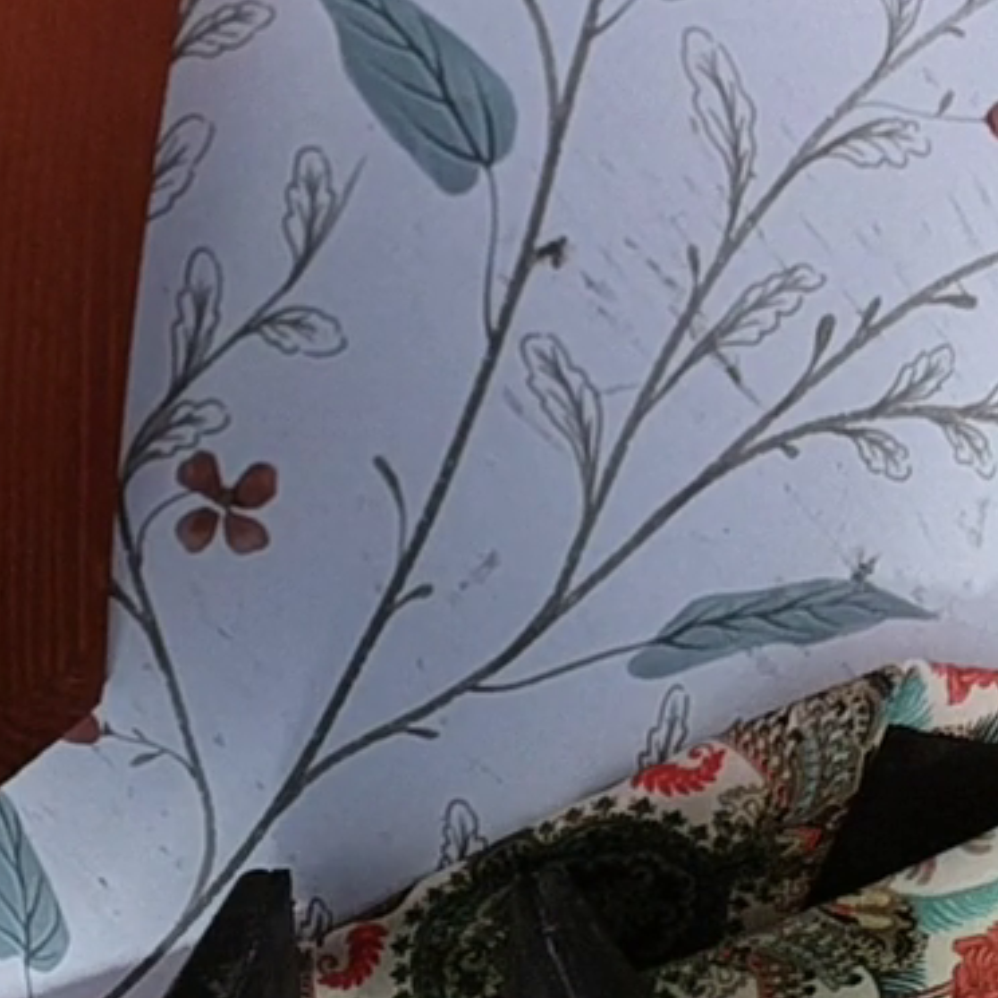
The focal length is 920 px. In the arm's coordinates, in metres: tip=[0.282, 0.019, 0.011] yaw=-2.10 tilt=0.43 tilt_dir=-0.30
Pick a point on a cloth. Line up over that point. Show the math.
Cloth: at (902, 878)
Spot straight below the gripper: (403, 903)
Error right in the image ≈ 0.054 m
Error up in the image ≈ 0.004 m
Image right, in the arm's axes = (cos(yaw), sin(yaw)) = (cos(-2.10), sin(-2.10)) = (-0.505, -0.863)
Image up, in the arm's axes = (-sin(yaw), cos(yaw)) = (0.863, -0.505)
Move = error right · image right + error up · image up = 0.054 · (-0.505, -0.863) + 0.004 · (0.863, -0.505) = (-0.024, -0.049) m
Goal = tip + move = (0.282, 0.019) + (-0.024, -0.049) = (0.258, -0.030) m
Length of the move = √((-0.024)² + (-0.049)²) = 0.055 m
Lined up before moving (within 0.02 m)? 0.055 ≥ 0.02, so no
